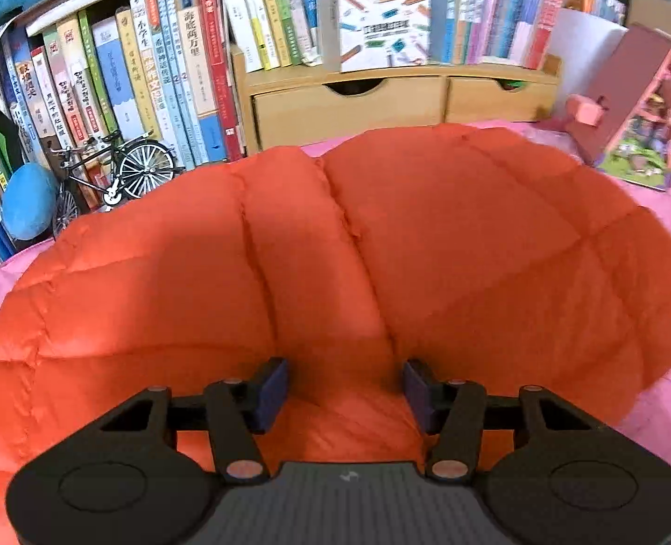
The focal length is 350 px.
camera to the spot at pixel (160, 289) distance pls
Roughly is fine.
The spot at pixel (160, 289) is at a depth of 15 cm.
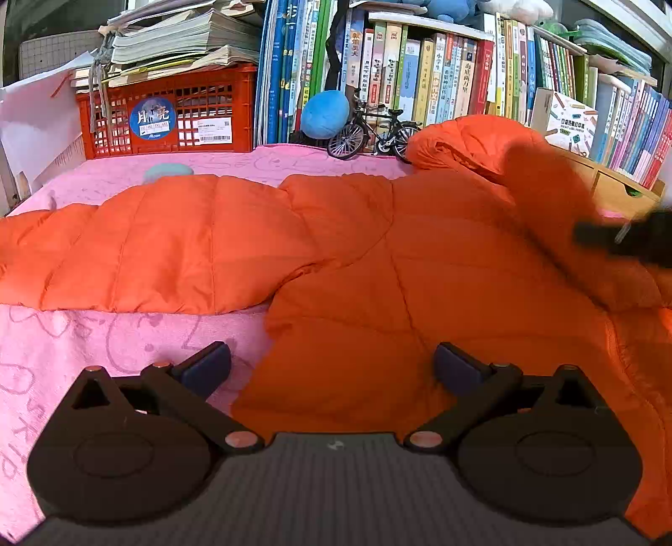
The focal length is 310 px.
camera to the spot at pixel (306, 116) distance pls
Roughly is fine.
The spot at pixel (306, 116) is at a depth of 40 cm.
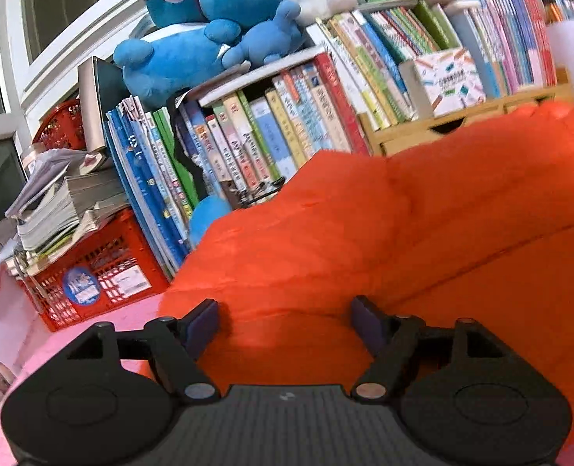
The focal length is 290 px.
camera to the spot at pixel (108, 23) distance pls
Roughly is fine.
The spot at pixel (108, 23) is at a depth of 44 cm.
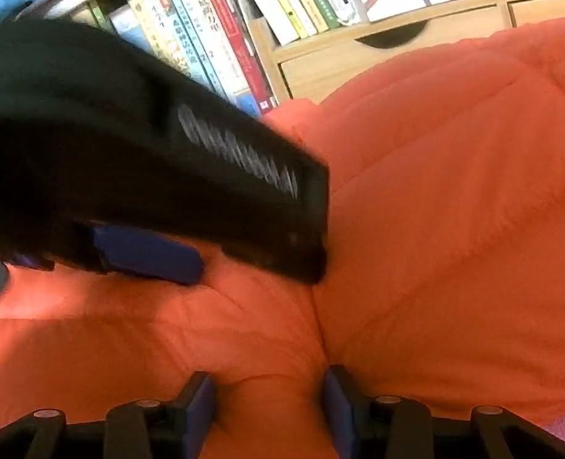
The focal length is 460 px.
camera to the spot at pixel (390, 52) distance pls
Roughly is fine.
The spot at pixel (390, 52) is at a depth of 41 cm.
